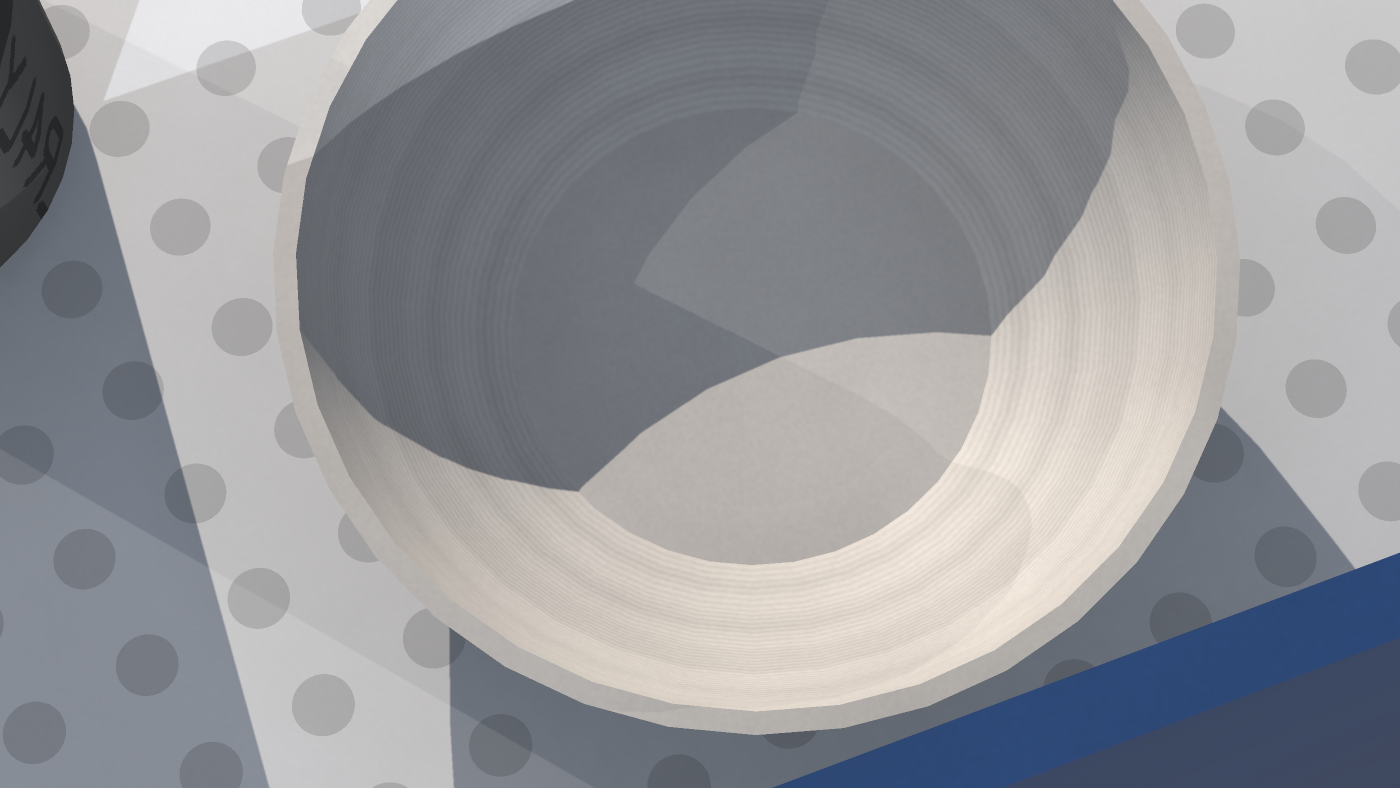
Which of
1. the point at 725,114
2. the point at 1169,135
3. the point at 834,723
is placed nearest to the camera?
the point at 834,723

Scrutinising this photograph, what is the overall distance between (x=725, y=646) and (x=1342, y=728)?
12.2 centimetres

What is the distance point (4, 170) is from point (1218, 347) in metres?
0.164

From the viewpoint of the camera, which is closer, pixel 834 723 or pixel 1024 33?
pixel 834 723

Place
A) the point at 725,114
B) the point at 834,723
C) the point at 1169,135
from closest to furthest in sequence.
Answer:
1. the point at 834,723
2. the point at 1169,135
3. the point at 725,114

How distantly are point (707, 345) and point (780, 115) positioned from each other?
36 millimetres

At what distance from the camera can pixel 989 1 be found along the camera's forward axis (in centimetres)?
45.4

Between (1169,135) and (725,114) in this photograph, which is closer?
(1169,135)

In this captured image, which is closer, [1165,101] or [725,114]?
[1165,101]

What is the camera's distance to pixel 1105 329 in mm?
448

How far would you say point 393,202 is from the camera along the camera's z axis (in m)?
0.449

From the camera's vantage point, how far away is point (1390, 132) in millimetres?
474

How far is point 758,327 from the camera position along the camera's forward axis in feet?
1.511

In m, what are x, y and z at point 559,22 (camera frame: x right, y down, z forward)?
(-0.020, -0.052, 0.459)

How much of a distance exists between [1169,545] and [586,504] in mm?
82

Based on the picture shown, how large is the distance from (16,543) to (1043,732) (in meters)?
0.218

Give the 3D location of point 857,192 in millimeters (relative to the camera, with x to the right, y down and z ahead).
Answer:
(22, -29, 466)

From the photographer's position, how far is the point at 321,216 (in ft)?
1.428

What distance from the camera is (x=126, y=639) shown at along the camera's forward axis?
452 mm

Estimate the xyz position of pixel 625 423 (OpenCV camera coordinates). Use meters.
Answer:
(-0.010, 0.004, 0.457)

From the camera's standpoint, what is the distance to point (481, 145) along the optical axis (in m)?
0.458

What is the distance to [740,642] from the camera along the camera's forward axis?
17.21 inches

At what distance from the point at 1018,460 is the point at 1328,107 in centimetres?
7.4
